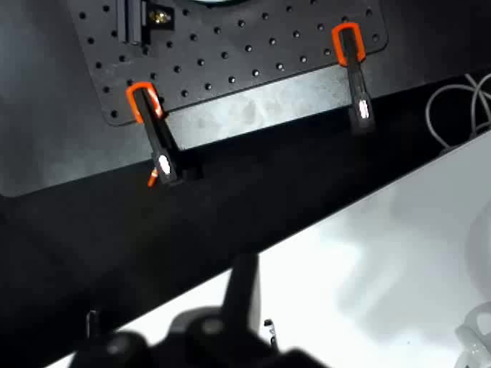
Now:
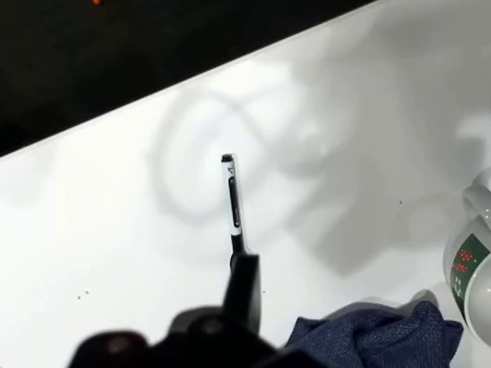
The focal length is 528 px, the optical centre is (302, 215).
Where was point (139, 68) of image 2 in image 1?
[186, 233]
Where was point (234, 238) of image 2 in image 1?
out of view
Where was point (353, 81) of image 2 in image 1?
[357, 254]
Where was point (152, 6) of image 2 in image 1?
[195, 183]
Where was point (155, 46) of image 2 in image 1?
[199, 213]
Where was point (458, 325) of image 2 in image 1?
out of view
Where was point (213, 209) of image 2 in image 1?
hidden
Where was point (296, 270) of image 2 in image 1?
out of view
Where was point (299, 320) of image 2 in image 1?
out of view
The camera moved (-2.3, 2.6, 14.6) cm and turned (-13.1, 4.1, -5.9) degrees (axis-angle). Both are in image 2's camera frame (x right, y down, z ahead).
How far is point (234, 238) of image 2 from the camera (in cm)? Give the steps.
In image 1: out of view, so can't triangulate
Depth ≈ 49.7 cm
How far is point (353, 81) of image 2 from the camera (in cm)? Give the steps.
In image 1: (357, 254)
Lens distortion: small
Corrected for the turn = (357, 254) rotated by (13.1, -4.1, 5.9) degrees = (321, 136)
Disparity in y = 136 - 81 = 55 px
Pixels from centre = 136 - 215 = -79 px
Depth = (focal length * move down - pixels from centre * move ahead) / disparity = (528 * 2.6 - (-79) * 14.6) / 55 = (1372.8 - (-1153.4)) / 55 = 2526.2 / 55 = 45.9 cm
